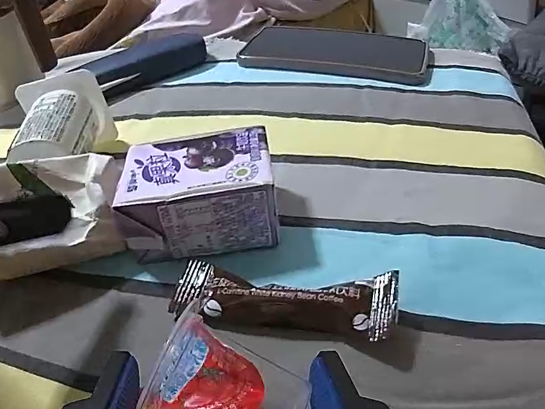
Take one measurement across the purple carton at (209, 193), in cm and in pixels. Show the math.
True span ~ 6.8 cm
Edges: (113, 207), (273, 184)
Span in pixels = sqrt((273 - 113)**2 + (207 - 184)**2) = 162 px
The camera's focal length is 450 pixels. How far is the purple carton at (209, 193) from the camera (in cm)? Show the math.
Depth = focal length * true span / span in pixels = 450 * 6.8 / 162 = 18.9 cm
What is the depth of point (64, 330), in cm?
18.8
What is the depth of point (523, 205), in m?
0.19
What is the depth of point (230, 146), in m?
0.20
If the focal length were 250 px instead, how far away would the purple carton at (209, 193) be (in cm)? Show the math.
Depth = focal length * true span / span in pixels = 250 * 6.8 / 162 = 10.5 cm
